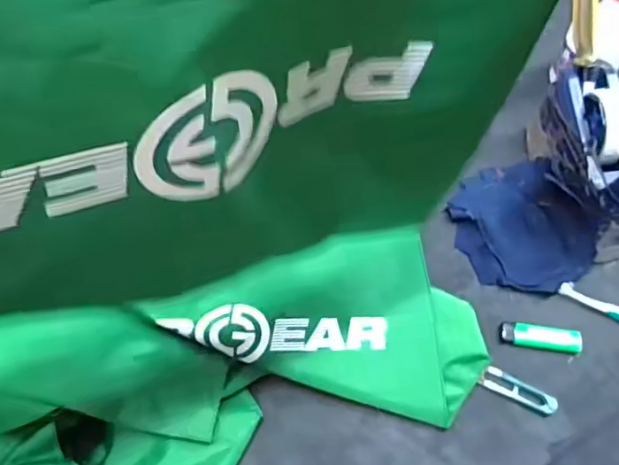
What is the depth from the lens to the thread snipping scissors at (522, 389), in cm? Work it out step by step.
Opposite edges: (482, 373), (557, 411)
True size parallel to the image plane ≈ 8.5 cm
Apparent size = √((557 − 482)² + (411 − 373)²) = 84 px
Focal length ≈ 530 px
Distance = focal length × true size / apparent size = 530 × 8.5 / 84 = 53.6 cm
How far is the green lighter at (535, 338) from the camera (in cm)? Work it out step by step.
Opposite edges: (498, 331), (583, 344)
True size parallel to the image plane ≈ 9.1 cm
Apparent size = √((583 − 498)² + (344 − 331)²) = 86 px
Distance = focal length × true size / apparent size = 530 × 9.1 / 86 = 56.1 cm
